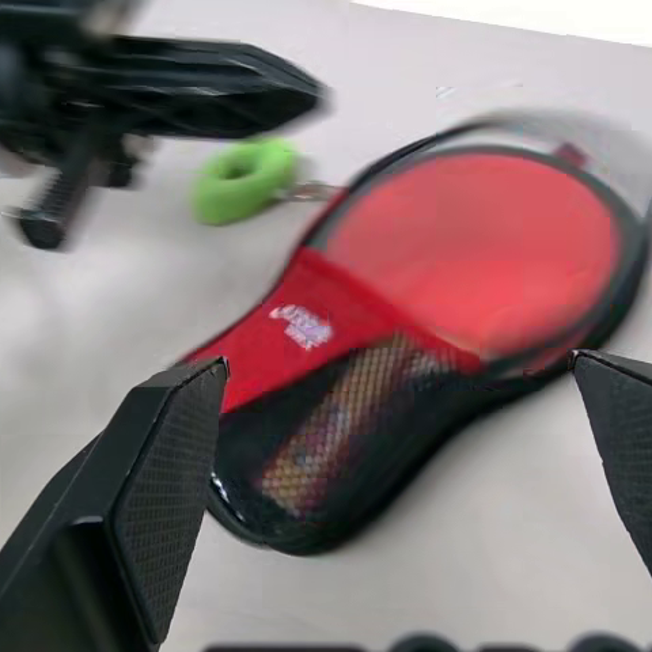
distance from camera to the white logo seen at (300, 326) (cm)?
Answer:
In camera coordinates, the white logo seen at (300, 326) has a depth of 23.5 centimetres.
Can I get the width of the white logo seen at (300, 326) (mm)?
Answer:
Edge to edge, the white logo seen at (300, 326) spans 15 millimetres.
